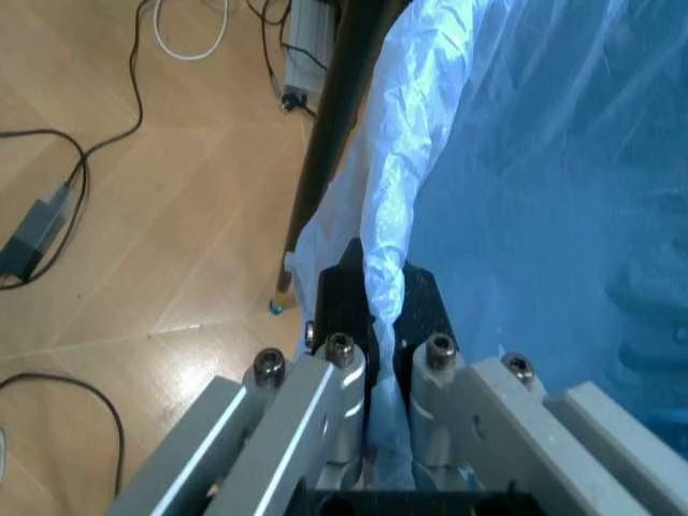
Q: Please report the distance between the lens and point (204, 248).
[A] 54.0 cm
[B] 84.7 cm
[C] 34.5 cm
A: [B]
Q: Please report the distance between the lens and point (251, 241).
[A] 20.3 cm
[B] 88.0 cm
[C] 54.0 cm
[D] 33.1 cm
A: [B]
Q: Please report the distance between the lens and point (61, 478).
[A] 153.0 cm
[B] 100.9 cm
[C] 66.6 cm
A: [C]
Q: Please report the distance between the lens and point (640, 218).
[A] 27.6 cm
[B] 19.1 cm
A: [B]
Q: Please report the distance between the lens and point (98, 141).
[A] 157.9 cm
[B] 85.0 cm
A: [B]
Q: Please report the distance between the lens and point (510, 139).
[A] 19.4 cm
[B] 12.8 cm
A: [A]
